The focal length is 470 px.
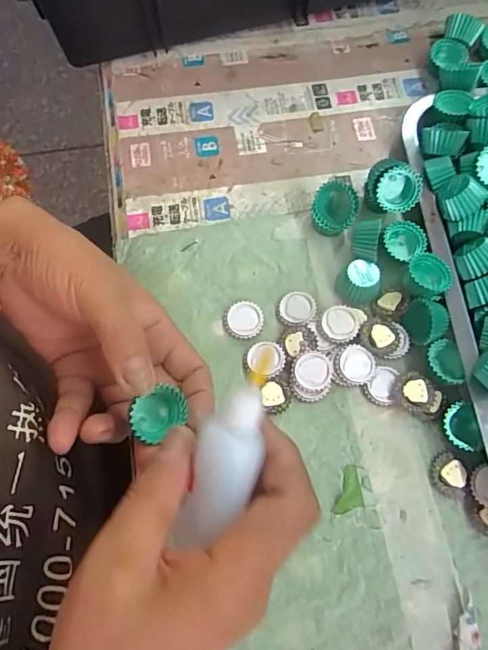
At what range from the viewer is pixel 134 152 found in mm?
390

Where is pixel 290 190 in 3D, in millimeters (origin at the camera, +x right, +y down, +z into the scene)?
(38, -108, 379)

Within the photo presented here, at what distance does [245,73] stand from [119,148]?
0.434 ft

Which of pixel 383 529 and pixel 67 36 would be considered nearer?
pixel 383 529

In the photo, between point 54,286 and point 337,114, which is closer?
point 54,286

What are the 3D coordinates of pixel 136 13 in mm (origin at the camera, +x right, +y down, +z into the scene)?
(-84, -242, 366)

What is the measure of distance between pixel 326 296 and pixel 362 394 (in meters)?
0.076

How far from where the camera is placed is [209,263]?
0.356 meters

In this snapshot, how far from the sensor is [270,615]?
0.935 ft

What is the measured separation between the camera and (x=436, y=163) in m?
0.355

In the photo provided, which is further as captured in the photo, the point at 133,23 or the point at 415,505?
the point at 133,23

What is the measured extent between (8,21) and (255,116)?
60.10 inches

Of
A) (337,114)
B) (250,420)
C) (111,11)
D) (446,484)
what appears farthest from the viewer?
(337,114)

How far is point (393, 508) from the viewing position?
1.002 ft

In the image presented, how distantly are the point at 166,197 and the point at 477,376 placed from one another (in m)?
0.259

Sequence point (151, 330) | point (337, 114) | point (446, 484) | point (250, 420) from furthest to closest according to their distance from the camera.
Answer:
point (337, 114)
point (446, 484)
point (151, 330)
point (250, 420)

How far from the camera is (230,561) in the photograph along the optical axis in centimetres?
17.7

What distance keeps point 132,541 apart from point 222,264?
0.710ft

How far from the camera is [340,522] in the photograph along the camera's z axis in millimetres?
301

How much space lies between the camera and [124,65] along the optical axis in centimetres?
41.1

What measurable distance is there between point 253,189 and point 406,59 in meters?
0.195

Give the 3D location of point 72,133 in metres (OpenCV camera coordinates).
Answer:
(-0.493, -0.551, 1.352)

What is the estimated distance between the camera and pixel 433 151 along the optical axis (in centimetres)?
36.1
